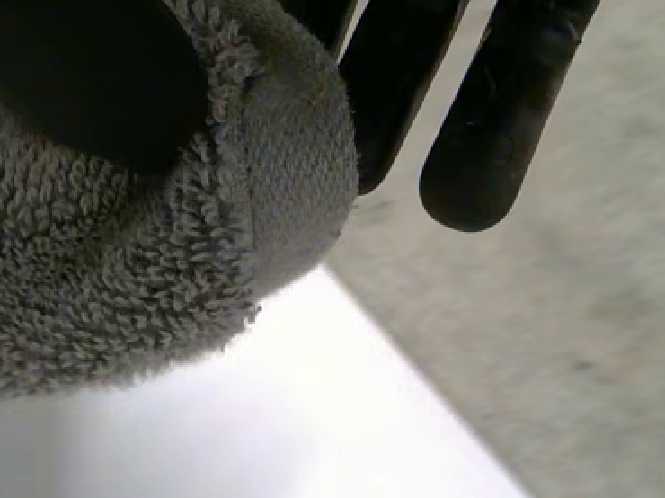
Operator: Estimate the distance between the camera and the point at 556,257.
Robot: 0.573 m
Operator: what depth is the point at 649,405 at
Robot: 0.565 m
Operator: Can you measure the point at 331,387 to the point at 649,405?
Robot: 0.243 m
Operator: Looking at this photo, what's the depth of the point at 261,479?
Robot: 0.392 m
